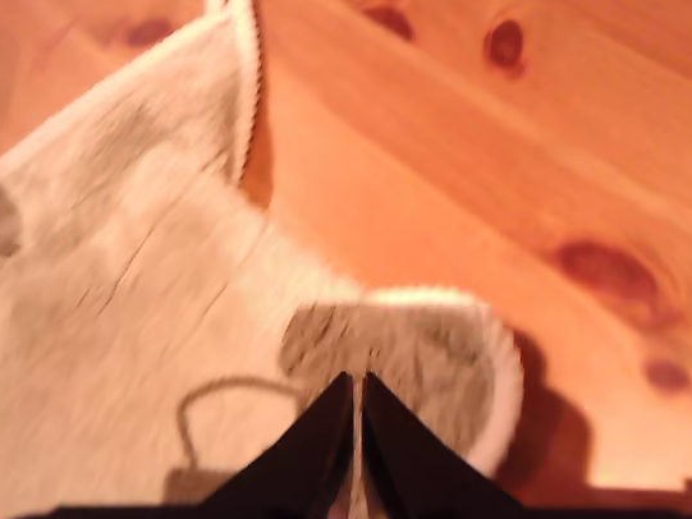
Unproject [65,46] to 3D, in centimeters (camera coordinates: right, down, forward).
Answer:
(-15.8, -12.1, 33.2)

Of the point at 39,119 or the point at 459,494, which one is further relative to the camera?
the point at 39,119

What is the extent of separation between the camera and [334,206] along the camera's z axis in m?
0.257

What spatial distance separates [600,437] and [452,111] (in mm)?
144

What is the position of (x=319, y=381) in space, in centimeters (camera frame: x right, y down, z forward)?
(-1.1, 4.8, 22.9)

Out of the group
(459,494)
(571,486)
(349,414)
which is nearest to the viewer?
(459,494)

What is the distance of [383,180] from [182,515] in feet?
0.687

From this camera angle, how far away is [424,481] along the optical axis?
0.276 feet

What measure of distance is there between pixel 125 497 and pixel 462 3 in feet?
0.860

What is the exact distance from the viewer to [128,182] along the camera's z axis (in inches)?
11.31

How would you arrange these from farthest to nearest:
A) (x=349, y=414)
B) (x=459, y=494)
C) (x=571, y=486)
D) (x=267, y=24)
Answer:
(x=267, y=24)
(x=571, y=486)
(x=349, y=414)
(x=459, y=494)

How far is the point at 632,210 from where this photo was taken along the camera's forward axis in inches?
8.79

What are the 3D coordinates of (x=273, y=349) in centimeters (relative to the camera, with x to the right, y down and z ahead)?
(-3.0, 3.7, 24.0)

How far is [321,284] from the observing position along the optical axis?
24.4cm

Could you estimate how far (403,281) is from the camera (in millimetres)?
237

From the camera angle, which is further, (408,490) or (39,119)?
(39,119)

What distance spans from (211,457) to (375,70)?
18.6 cm

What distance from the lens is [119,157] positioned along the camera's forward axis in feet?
0.962

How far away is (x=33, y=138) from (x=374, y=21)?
0.618 ft

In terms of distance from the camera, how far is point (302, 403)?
0.751 feet

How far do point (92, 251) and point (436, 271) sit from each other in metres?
0.164

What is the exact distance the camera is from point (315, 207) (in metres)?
0.259

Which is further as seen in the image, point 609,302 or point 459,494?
point 609,302
